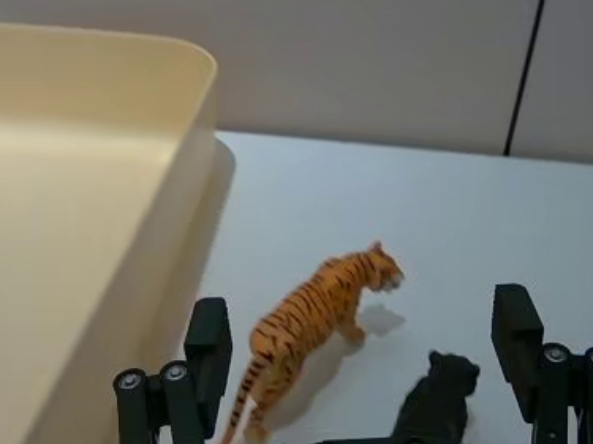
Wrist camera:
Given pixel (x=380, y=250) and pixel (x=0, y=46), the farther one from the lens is pixel (x=0, y=46).
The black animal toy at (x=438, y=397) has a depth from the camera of 299 mm.
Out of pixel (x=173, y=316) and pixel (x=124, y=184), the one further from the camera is pixel (x=124, y=184).
